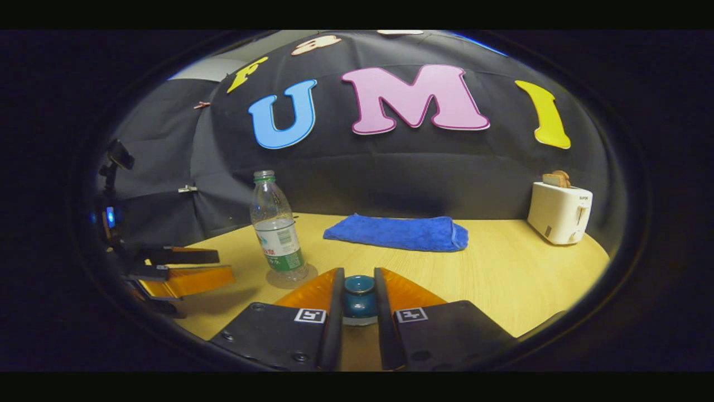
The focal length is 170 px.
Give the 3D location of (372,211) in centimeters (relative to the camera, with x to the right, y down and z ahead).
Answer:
(4.8, -0.9, 54.8)

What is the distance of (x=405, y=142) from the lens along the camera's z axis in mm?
397

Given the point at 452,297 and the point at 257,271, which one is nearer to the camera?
the point at 452,297

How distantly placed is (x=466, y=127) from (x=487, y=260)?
1.203 ft

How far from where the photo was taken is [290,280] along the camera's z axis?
0.790 ft

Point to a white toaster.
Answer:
(559, 212)

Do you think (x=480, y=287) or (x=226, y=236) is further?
(x=226, y=236)

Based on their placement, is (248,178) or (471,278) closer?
(471,278)

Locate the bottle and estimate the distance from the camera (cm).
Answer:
(276, 229), 20.9 cm

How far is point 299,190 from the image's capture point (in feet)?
1.983

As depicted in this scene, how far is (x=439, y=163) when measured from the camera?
393 millimetres

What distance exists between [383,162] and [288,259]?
1.220ft

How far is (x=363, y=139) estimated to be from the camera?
43.0 centimetres

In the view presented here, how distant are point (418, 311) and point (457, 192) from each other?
17.62 inches

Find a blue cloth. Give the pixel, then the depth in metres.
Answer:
[399,231], 0.406 metres

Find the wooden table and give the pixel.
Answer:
[502,279]

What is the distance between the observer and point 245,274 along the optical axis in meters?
0.256

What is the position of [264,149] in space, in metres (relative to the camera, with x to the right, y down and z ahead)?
(-0.369, -0.293, 0.544)

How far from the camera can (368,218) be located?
521mm

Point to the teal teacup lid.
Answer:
[358, 296]

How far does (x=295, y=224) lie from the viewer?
54.0 centimetres

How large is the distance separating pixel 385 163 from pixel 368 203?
155 mm
